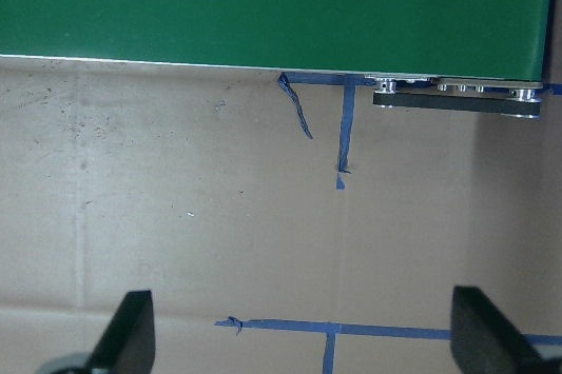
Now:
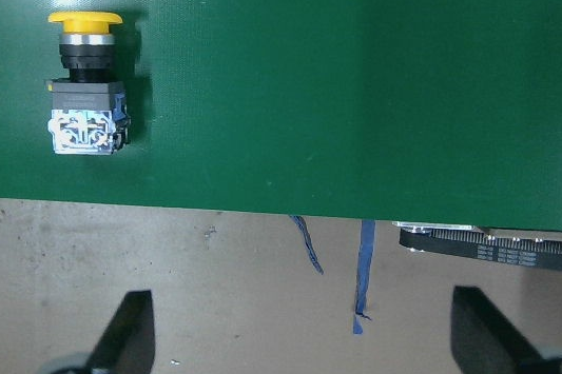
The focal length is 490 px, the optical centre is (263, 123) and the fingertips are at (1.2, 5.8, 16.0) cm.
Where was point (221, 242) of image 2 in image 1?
[229, 114]
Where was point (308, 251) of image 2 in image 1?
[300, 119]
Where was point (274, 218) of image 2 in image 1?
[272, 92]
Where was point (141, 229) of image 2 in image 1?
[163, 103]
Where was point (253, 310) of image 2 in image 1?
[255, 170]
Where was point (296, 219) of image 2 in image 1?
[290, 92]
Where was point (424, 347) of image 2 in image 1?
[394, 198]
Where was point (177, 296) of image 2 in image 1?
[193, 159]
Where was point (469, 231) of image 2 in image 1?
[426, 84]
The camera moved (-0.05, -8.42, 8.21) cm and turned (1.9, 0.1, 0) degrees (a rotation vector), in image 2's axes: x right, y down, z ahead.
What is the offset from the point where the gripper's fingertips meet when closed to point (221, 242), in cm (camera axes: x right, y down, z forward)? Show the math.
Match in image 1: (229, 114)
Lens distortion: small
Without the rotation = (229, 114) rotated by (-1.9, -0.1, 0) degrees = (228, 130)
Disparity in y = 130 − 242 = -112 px
Pixels from centre = 130 − 123 = 7 px
Depth = (focal length × move down − pixels from centre × move ahead) ÷ disparity = (490 × (-8.42) − 7 × 8.21) ÷ (-112) = (-4125.8 − 57.47) ÷ (-112) = -4183.27 ÷ (-112) = 37.4 cm
Right of the camera = (x − centre x) × depth ÷ focal length = (221 − 263) × 37.4 ÷ 490 = -3.2 cm
Down from the camera = (y − centre y) × depth ÷ focal length = (242 − 123) × 37.4 ÷ 490 = 9.1 cm
Offset = (right, down, depth) − fingertips = (-3.2, 9.1, 37.4) − (1.2, 5.8, 16.0) = (-4.4, 3.3, 21.4) cm
Between the fingers? no
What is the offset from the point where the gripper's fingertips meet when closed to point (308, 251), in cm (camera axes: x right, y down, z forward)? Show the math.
Match in image 1: (300, 119)
Lens distortion: small
Without the rotation = (300, 119) rotated by (-1.9, -0.1, 0) degrees = (299, 135)
Disparity in y = 135 − 251 = -116 px
Pixels from centre = 135 − 123 = 12 px
Depth = (focal length × move down − pixels from centre × move ahead) ÷ disparity = (490 × (-8.42) − 12 × 8.21) ÷ (-116) = (-4125.8 − 98.52) ÷ (-116) = -4224.32 ÷ (-116) = 36.4 cm
Right of the camera = (x − centre x) × depth ÷ focal length = (308 − 263) × 36.4 ÷ 490 = 3.3 cm
Down from the camera = (y − centre y) × depth ÷ focal length = (251 − 123) × 36.4 ÷ 490 = 9.5 cm
Offset = (right, down, depth) − fingertips = (3.3, 9.5, 36.4) − (1.2, 5.8, 16.0) = (2.1, 3.7, 20.4) cm
Between the fingers? no
